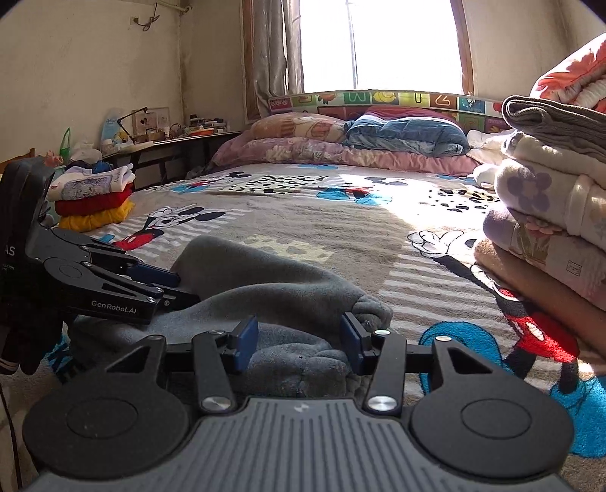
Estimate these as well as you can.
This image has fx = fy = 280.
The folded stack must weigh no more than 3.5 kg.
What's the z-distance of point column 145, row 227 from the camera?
508 millimetres from the camera.
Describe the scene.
A gripper is over a bed with a cartoon-patterned cover, and a grey fuzzy cloth lies crumpled in front of it. Folded fabrics are stacked on both sides, with pillows and bedding at the far end. A bright window and a cluttered desk are in the background.
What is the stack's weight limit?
The stack's weight limit is 3.5 kg.
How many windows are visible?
One window.
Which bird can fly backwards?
The hummingbird.
